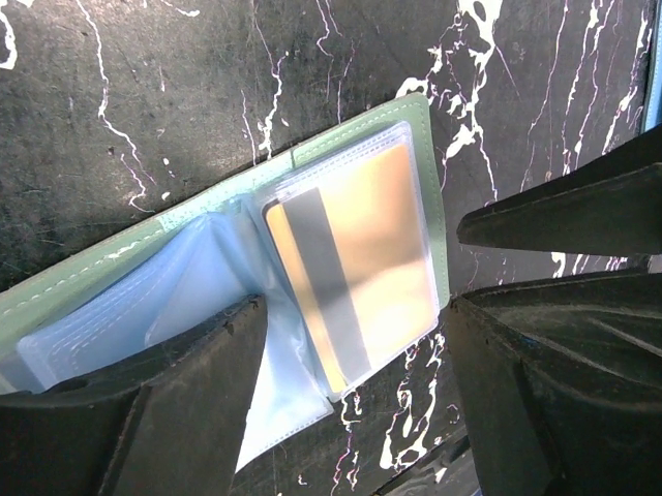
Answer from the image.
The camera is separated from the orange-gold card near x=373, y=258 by 6.4 in.
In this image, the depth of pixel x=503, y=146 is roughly 8.3 in.
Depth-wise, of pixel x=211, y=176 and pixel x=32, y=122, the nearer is pixel x=32, y=122.
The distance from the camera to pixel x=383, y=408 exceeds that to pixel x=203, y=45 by 4.2 in.
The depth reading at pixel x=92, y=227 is 4.6 in.
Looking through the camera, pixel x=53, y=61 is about 3.9 in away.
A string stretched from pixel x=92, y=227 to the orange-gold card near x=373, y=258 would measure 3.5 in.
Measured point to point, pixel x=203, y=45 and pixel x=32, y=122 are 1.7 in apart.
